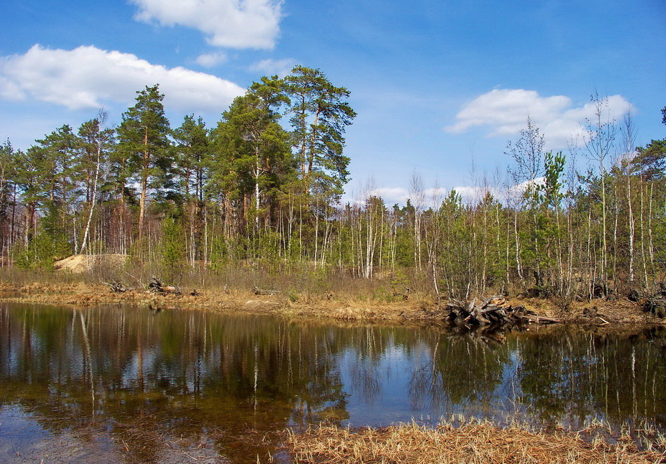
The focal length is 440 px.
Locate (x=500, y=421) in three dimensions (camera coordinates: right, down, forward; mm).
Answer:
(2825, 3190, 7426)

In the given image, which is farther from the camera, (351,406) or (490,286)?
(490,286)

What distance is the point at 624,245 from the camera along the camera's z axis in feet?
70.1

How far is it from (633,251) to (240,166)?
81.1 ft

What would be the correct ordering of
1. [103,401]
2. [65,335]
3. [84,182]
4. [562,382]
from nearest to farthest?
[103,401], [562,382], [65,335], [84,182]

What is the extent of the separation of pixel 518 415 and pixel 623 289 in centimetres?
1596

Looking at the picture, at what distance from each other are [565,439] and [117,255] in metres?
40.9

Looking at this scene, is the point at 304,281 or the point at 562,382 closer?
the point at 562,382

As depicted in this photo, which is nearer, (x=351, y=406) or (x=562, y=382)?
(x=351, y=406)

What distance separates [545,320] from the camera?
62.7 ft

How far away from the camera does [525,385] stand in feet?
32.6

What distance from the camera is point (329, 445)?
20.2 ft

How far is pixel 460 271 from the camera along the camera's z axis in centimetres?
2072

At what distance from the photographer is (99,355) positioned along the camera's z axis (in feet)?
40.4

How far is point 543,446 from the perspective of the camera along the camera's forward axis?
19.9 ft

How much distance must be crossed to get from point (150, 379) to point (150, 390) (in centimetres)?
96

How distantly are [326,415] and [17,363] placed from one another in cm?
883

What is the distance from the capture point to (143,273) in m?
30.8

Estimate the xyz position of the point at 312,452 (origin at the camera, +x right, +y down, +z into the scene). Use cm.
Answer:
(-28, 299, 598)

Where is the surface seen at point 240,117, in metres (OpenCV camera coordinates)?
(-6.64, -8.25, 31.70)

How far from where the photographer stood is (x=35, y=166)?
156 ft

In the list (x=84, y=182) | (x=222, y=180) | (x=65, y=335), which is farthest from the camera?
(x=84, y=182)

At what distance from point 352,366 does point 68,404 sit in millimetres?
6469
